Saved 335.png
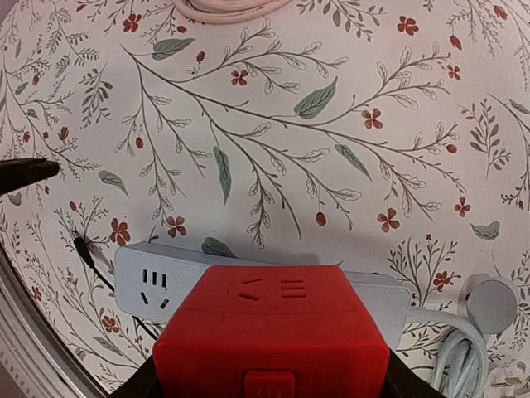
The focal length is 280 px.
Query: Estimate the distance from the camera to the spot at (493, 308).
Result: approximately 5.0 inches
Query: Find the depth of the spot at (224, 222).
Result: approximately 6.7 inches
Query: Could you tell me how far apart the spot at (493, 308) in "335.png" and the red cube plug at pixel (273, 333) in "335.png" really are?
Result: approximately 6.2 inches
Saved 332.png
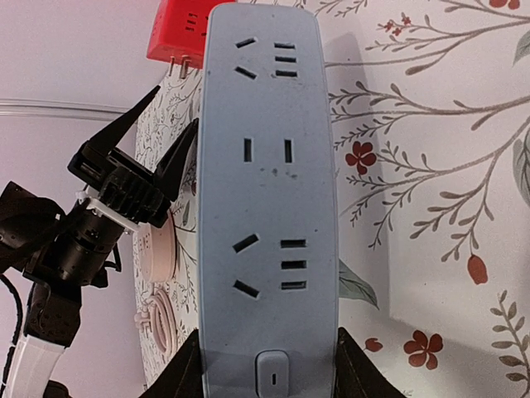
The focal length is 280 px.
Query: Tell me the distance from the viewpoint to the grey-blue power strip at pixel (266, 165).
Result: approximately 3.4 inches
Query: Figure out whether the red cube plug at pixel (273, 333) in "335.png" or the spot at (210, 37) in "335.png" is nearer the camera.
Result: the red cube plug at pixel (273, 333) in "335.png"
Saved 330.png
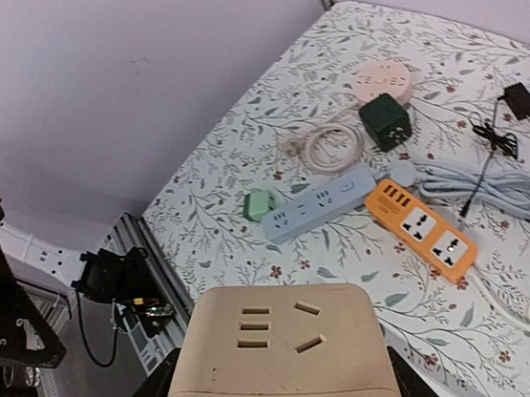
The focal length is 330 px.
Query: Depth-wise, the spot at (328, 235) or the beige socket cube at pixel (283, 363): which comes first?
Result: the beige socket cube at pixel (283, 363)
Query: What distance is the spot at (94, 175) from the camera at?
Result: approximately 25.1 inches
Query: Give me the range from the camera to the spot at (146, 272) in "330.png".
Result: approximately 22.3 inches
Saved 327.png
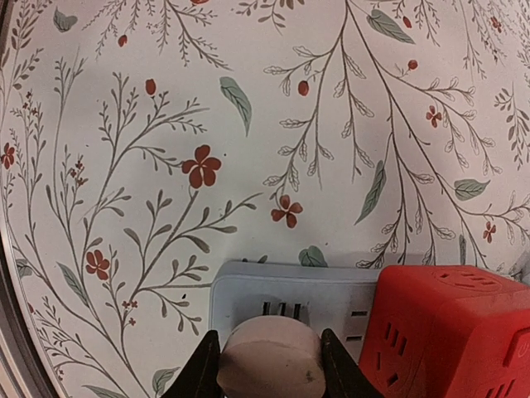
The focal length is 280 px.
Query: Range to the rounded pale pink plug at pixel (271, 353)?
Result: approximately 2.8 inches
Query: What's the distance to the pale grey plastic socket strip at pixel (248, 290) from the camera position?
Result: approximately 4.3 inches
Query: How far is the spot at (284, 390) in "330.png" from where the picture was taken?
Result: approximately 2.4 inches
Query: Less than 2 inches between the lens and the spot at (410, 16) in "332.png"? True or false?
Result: false
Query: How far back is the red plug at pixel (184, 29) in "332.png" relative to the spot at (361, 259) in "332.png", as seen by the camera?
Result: approximately 3.6 inches
